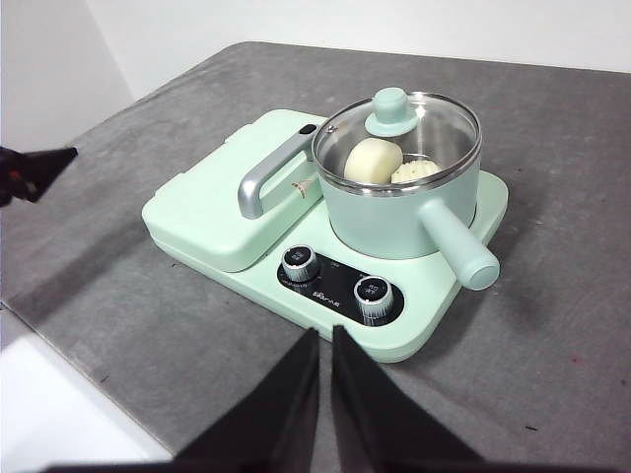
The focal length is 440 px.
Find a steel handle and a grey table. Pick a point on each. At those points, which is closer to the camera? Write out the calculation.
Steel handle: pixel (266, 177), depth: about 45.0 cm
Grey table: pixel (552, 374), depth: about 37.2 cm
Comparison: 37.2 < 45.0
Answer: grey table
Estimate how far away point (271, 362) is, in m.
0.432
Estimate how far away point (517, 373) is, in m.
0.379
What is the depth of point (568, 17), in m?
0.685
